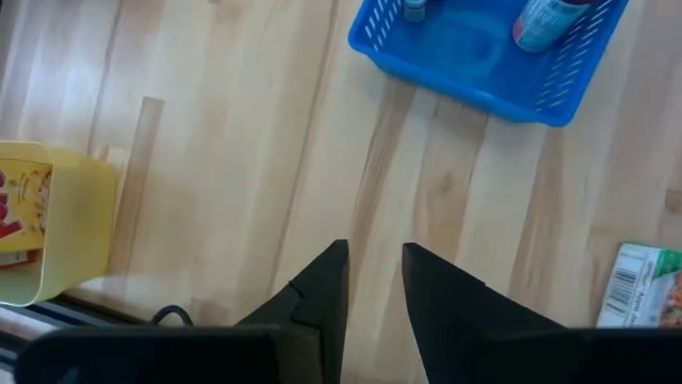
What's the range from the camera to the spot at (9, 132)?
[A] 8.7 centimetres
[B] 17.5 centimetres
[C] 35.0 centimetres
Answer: C
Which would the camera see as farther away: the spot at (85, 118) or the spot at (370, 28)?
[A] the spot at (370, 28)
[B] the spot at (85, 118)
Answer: B
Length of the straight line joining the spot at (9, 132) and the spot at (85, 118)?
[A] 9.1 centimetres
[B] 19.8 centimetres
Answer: A
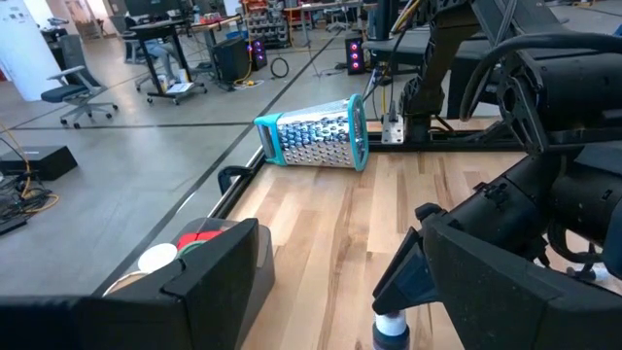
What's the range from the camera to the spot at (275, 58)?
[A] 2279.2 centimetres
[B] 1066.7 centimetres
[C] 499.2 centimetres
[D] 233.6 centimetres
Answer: C
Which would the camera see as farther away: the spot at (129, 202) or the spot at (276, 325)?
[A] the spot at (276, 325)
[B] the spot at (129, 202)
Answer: B
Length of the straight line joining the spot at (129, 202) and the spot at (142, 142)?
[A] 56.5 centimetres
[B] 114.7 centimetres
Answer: B
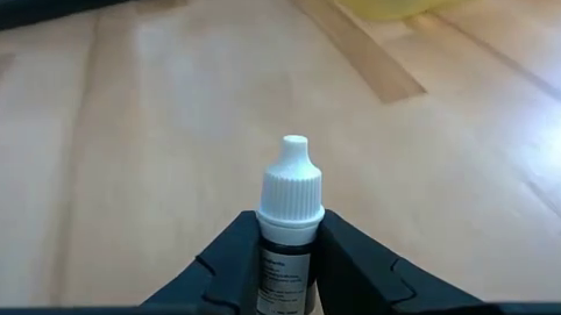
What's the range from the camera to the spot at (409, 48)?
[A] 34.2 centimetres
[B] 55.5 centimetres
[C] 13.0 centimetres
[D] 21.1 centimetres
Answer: D
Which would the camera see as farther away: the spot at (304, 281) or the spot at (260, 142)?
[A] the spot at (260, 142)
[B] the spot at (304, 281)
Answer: A
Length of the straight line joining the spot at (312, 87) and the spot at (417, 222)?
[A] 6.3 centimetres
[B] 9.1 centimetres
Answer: B
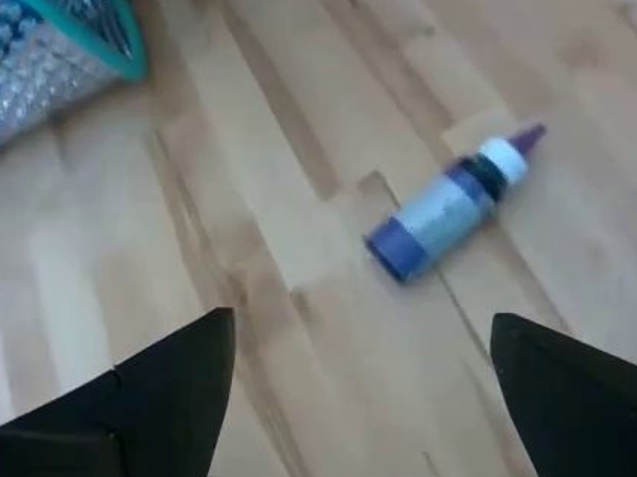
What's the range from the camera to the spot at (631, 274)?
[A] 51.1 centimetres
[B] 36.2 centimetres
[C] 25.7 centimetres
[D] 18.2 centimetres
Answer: C
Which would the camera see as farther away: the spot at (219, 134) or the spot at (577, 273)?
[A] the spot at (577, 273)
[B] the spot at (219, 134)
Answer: B
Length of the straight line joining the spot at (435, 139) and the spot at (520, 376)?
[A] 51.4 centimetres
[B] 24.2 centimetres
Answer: B
